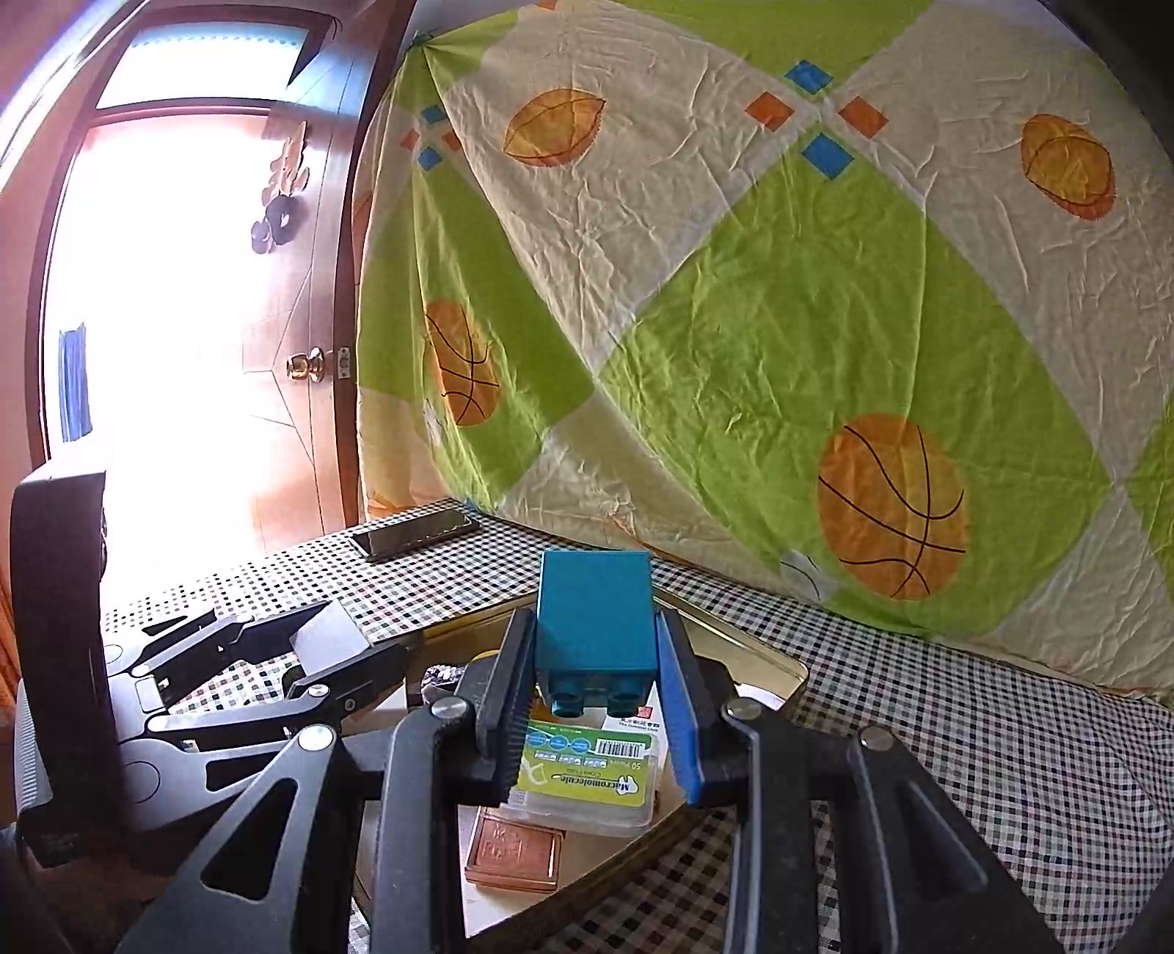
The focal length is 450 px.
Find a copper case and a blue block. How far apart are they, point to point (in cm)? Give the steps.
Copper case: pixel (514, 845), depth ≈ 16.3 cm
Blue block: pixel (595, 617), depth ≈ 11.5 cm
Gap across the image ≈ 13.3 cm
Depth gap = 16.3 - 11.5 = 4.8 cm
Straight-line distance = √(gap across the image² + depth gap²) = √(13.3² + 4.8²) = 14.1 cm
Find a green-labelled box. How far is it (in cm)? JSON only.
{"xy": [588, 771], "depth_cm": 17.9}
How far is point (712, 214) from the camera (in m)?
0.335
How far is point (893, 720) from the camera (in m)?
0.260
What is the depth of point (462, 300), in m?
0.513
